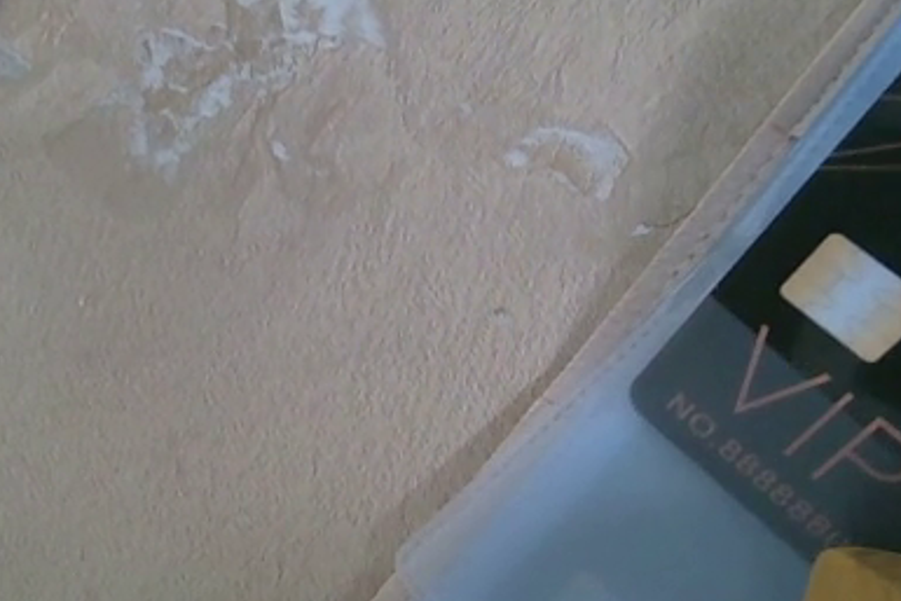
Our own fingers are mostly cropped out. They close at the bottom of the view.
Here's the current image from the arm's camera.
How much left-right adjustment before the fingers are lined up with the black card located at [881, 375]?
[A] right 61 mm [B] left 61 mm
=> [A] right 61 mm
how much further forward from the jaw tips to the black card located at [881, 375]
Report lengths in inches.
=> 0.7 in
